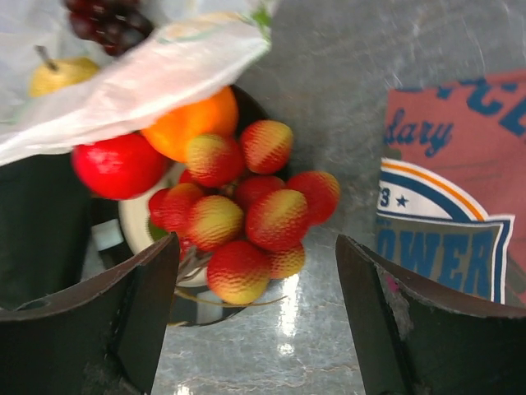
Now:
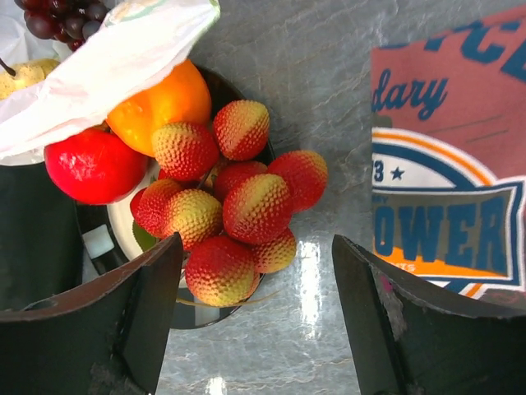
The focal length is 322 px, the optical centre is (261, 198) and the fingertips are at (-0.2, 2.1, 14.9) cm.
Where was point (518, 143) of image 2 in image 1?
[508, 187]
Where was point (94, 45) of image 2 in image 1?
[148, 58]
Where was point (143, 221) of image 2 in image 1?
[165, 220]
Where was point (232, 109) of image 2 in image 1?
[261, 127]
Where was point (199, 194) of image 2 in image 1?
[225, 201]
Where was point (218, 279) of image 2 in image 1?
[239, 278]
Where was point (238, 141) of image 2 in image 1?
[265, 157]
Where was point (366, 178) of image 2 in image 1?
[371, 202]
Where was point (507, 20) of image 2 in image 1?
[507, 82]
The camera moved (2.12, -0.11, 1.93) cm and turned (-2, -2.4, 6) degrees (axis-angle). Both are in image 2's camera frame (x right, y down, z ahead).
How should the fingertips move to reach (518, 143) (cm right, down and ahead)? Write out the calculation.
Match in image 1: (508, 187)
Lens distortion: small
With the camera's turn undone = (508, 187) rotated by (2, 2.4, -6) degrees = (528, 148)
Disparity in x = 528 - 518 = 10 px
Pixels from centre = 528 - 261 = 267 px
Depth = (focal length * move right - pixels from centre * move ahead) / disparity = (322 * 2.12 - 267 * 1.93) / 10 = (682.64 - 515.31) / 10 = 167.33 / 10 = 16.7 cm
Right of the camera ≈ 13.5 cm
Down from the camera ≈ -2.9 cm
Offset = (right, down, depth) - fingertips = (13.5, -2.9, 16.7) - (-0.2, 2.1, 14.9) = (13.7, -5.0, 1.8) cm
Between the fingers? no
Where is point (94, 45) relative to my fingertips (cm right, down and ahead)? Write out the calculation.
Match in image 1: (148, 58)
Lens distortion: small
With the camera's turn undone = (148, 58) rotated by (2, 2.4, -6) degrees = (147, 59)
Disparity in x = 147 - 94 = 53 px
Pixels from centre = 147 - 261 = -114 px
Depth = (focal length * move right - pixels from centre * move ahead) / disparity = (322 * 2.12 - (-114) * 1.93) / 53 = (682.64 - (-220.02)) / 53 = 902.66 / 53 = 17.0 cm
Right of the camera ≈ -9.0 cm
Down from the camera ≈ -8.1 cm
Offset = (right, down, depth) - fingertips = (-9.0, -8.1, 17.0) - (-0.2, 2.1, 14.9) = (-8.8, -10.2, 2.1) cm
Between the fingers? no
